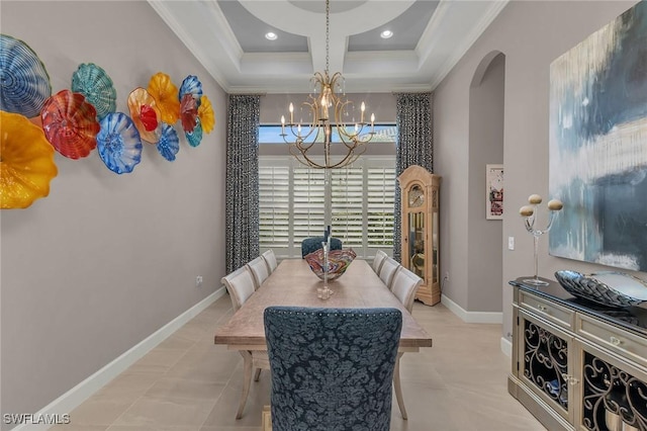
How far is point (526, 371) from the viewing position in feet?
7.29

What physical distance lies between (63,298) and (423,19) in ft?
14.6

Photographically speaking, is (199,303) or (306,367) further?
(199,303)

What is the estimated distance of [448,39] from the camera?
389 centimetres

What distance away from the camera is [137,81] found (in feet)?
9.48

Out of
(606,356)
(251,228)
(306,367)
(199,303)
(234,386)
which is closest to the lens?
(306,367)

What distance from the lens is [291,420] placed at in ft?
4.50

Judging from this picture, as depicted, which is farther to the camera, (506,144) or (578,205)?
(506,144)

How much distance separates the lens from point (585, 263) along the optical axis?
6.80 feet

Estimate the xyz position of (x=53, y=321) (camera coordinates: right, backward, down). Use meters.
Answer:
(-1.71, -2.04, 0.67)

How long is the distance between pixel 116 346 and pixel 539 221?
3.56 m

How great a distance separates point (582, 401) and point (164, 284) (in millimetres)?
3484

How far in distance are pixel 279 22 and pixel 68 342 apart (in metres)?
3.53

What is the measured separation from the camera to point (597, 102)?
1936 mm

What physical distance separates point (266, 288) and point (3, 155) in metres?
1.66

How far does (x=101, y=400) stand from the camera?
2299mm

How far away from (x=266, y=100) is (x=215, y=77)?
913 mm

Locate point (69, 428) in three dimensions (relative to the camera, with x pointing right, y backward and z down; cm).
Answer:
(-158, -200, 132)

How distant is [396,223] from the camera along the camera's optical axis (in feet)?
17.1

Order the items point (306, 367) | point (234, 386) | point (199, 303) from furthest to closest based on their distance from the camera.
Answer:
point (199, 303)
point (234, 386)
point (306, 367)

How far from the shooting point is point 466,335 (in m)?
3.55

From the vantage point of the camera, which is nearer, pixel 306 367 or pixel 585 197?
pixel 306 367

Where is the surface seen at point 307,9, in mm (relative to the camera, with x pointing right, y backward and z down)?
(-165, -3404, -2169)
